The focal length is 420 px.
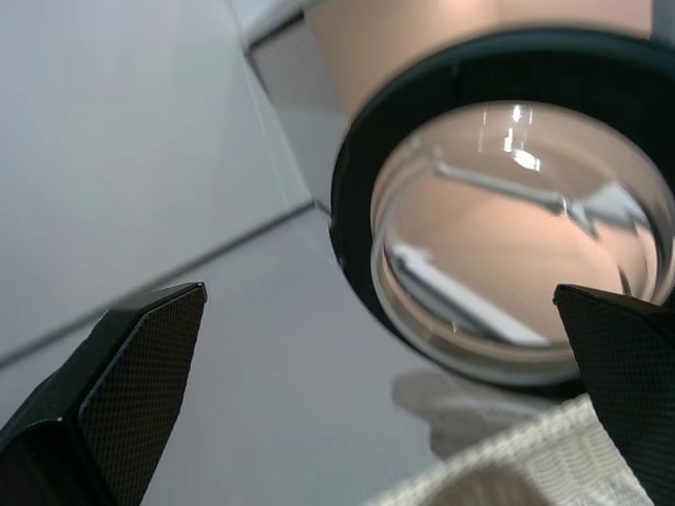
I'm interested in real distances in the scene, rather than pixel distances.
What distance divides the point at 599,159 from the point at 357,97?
0.719 metres

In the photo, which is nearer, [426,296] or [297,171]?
[426,296]

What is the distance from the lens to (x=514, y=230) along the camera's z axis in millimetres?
389

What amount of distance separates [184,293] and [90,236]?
1.809 meters

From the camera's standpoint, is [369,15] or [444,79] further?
[369,15]

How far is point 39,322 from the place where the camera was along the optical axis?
5.661 feet

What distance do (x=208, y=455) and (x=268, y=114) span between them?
1282mm

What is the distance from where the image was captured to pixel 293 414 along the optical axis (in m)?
0.933

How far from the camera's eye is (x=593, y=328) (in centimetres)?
9.8

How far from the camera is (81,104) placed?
56.81 inches

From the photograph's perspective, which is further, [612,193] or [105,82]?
[105,82]

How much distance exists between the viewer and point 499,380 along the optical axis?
43.6 cm

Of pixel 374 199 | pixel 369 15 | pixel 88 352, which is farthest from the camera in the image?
pixel 369 15

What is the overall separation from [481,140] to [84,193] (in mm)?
1621

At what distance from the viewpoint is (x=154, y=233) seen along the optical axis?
5.662 feet

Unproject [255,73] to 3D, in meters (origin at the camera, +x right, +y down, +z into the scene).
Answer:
(-0.309, -0.714, 1.597)

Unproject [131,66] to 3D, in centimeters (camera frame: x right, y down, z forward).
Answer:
(-72.1, -67.3, 144.7)

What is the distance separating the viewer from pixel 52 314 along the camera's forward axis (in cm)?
173.1

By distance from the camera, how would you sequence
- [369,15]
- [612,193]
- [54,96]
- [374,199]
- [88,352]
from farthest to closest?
1. [54,96]
2. [369,15]
3. [374,199]
4. [612,193]
5. [88,352]

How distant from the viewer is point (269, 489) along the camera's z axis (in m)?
0.789

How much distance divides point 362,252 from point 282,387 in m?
0.616

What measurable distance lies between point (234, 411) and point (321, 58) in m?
0.894

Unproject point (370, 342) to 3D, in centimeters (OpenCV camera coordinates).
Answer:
(9.0, 21.7, 105.2)
